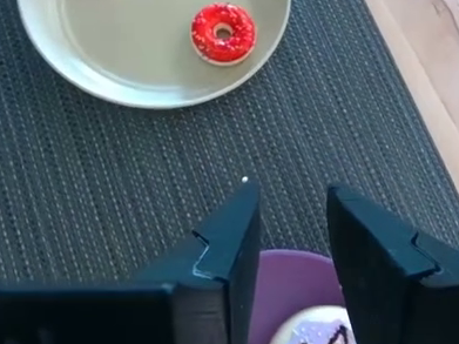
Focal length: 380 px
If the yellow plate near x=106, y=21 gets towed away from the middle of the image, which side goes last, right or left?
right
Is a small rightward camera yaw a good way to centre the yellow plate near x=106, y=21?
no
